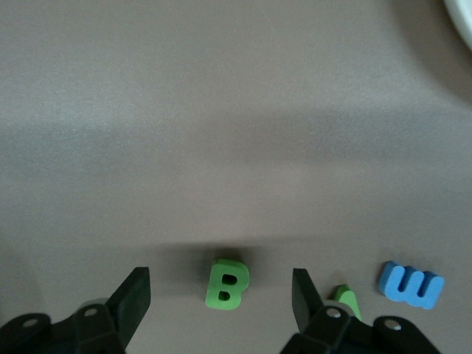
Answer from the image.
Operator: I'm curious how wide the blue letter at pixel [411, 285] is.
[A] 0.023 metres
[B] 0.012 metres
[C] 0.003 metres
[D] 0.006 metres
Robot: A
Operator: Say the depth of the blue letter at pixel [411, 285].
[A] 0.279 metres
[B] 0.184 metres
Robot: B
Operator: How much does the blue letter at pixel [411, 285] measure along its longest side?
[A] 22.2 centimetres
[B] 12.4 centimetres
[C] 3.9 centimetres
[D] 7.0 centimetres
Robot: C
